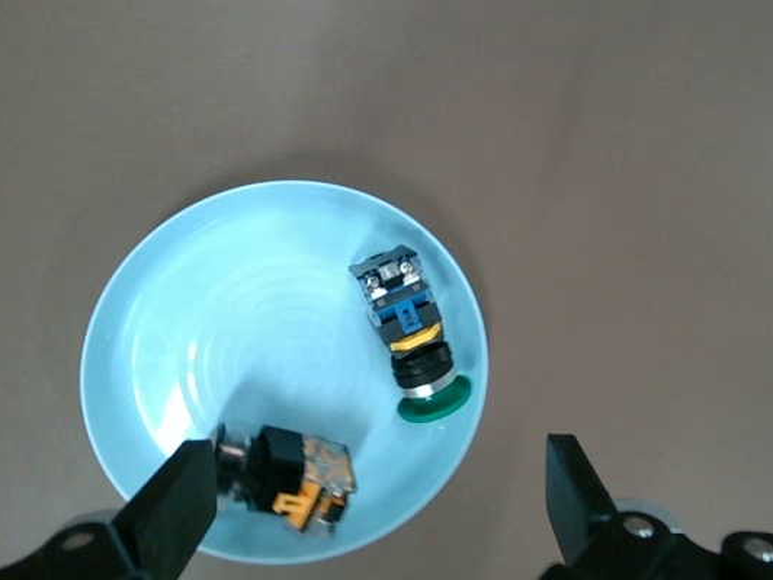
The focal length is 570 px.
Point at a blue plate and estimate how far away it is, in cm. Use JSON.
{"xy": [231, 319], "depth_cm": 26.8}
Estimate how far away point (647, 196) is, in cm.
30.6
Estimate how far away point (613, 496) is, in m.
0.323
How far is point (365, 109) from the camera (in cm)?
27.1
